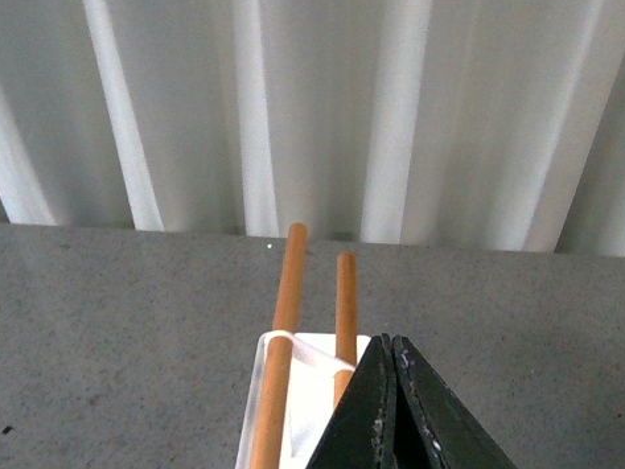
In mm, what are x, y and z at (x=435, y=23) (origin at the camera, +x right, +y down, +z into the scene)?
(115, -197, 490)

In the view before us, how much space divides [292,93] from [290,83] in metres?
0.01

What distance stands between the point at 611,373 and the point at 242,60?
0.47 meters

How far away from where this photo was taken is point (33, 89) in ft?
1.92

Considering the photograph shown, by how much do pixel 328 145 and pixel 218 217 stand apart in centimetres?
18.3

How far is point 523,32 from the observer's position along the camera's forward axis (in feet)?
1.67

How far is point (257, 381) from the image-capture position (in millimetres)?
459

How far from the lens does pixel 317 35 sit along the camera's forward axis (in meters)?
0.52

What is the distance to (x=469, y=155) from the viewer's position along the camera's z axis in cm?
59.1

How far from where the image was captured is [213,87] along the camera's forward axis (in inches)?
22.94

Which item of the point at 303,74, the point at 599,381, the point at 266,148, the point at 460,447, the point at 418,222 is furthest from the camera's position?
the point at 418,222

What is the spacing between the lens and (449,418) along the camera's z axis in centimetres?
7.4

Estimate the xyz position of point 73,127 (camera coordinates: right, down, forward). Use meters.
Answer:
(-0.280, -0.125, 0.630)

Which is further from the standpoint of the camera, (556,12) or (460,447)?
(556,12)

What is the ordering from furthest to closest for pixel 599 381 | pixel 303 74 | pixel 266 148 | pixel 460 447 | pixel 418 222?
1. pixel 418 222
2. pixel 266 148
3. pixel 303 74
4. pixel 599 381
5. pixel 460 447

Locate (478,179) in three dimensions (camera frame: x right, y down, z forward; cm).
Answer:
(19.4, -6.5, 60.9)

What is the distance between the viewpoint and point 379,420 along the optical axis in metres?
0.07

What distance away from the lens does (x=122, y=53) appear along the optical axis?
521 mm

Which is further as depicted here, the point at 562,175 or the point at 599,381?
the point at 562,175

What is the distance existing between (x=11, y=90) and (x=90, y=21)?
0.13 m

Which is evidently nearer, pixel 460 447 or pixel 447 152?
pixel 460 447

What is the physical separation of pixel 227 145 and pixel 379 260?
0.22m

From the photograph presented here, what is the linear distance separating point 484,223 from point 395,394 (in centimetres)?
59.9
